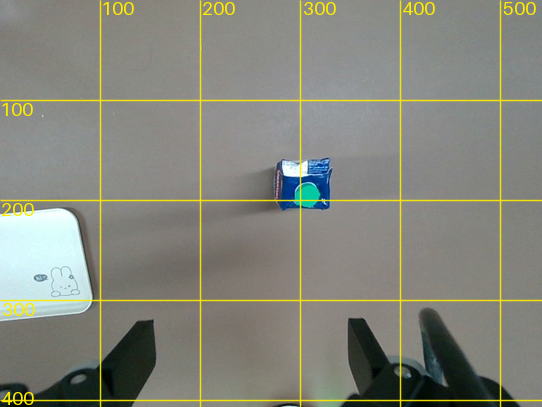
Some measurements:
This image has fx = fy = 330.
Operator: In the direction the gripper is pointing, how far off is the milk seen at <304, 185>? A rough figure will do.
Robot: about 0.26 meters
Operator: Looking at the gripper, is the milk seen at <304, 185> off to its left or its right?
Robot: right
